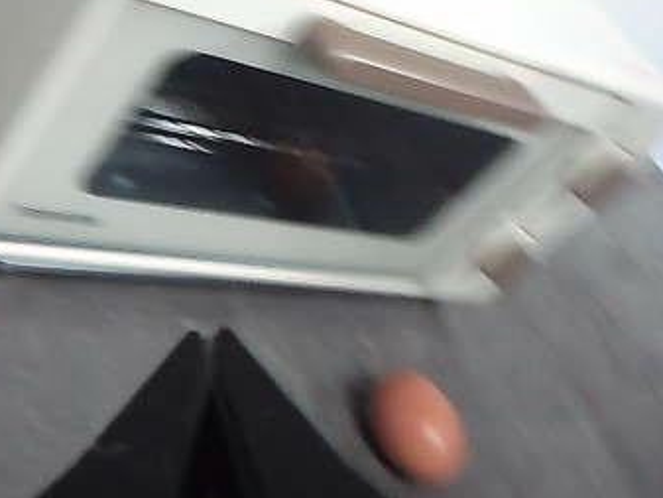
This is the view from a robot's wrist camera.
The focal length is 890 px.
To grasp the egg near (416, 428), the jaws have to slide right.
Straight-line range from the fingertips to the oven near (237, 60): 237 millimetres.
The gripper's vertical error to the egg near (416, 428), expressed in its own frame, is 233 millimetres down.
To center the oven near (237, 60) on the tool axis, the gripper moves 9 millimetres right and 23 millimetres down.
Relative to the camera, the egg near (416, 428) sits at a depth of 466 millimetres.
